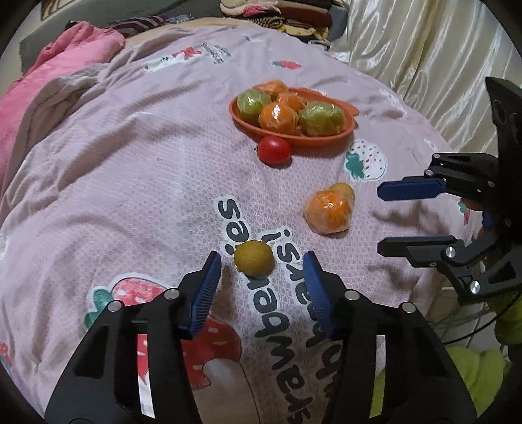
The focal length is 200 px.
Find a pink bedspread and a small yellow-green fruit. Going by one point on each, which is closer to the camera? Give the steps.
Pink bedspread: at (130, 183), depth ≈ 15.6 cm
Small yellow-green fruit: at (253, 263), depth ≈ 12.7 cm
Depths: 12.7 < 15.6
Closer to the camera: small yellow-green fruit
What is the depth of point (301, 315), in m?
0.12
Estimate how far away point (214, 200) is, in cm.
15.8
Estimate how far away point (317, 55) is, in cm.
43.7
